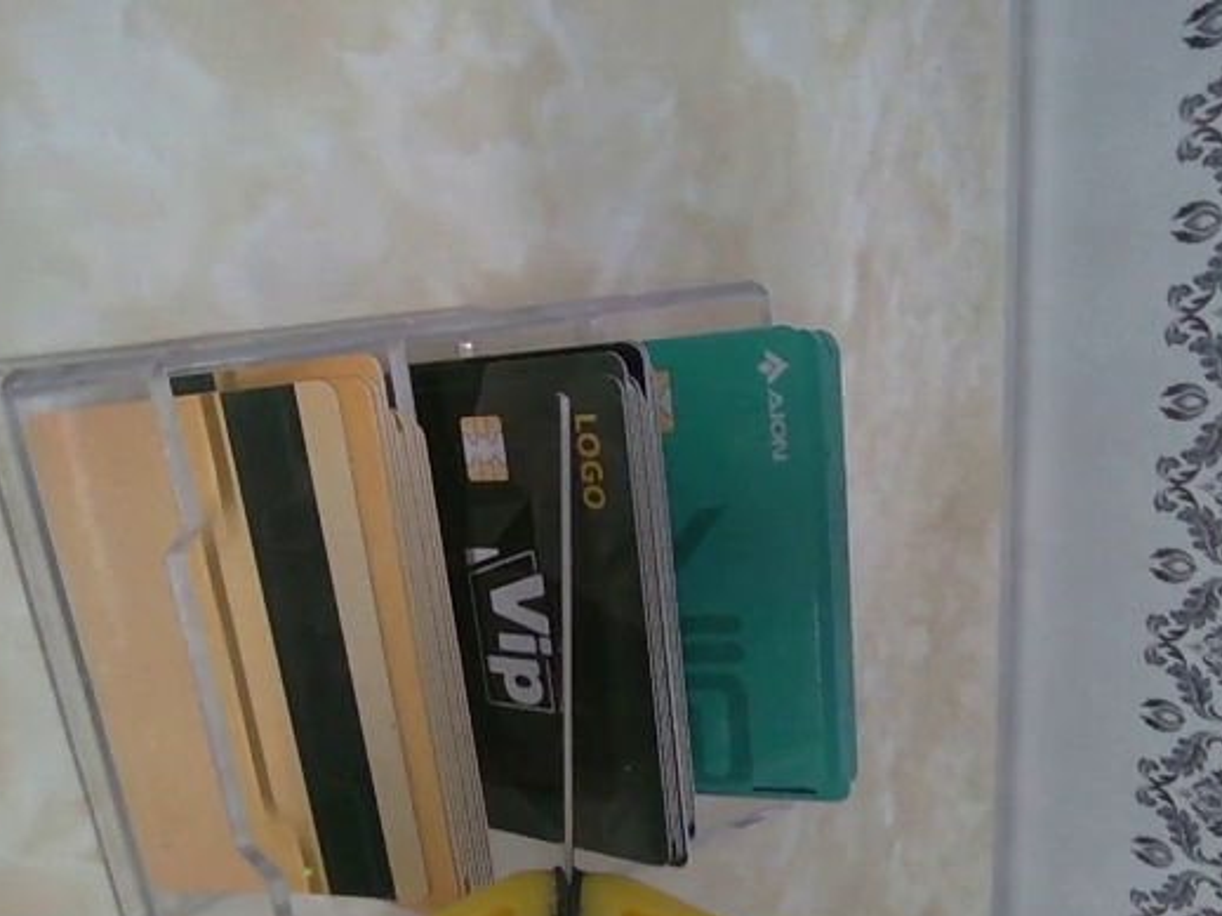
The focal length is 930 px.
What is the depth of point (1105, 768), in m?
0.372
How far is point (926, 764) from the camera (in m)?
0.333
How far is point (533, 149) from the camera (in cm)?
20.2
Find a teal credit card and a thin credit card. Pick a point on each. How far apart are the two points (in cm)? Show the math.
Teal credit card: at (749, 399), depth ~ 15.8 cm
Thin credit card: at (488, 413), depth ~ 15.3 cm
Gap across the image ~ 4.4 cm
Depth gap = 15.8 - 15.3 = 0.5 cm
Total distance = sqrt(gap across the image**2 + depth gap**2) = sqrt(4.4**2 + 0.5**2) = 4.4 cm
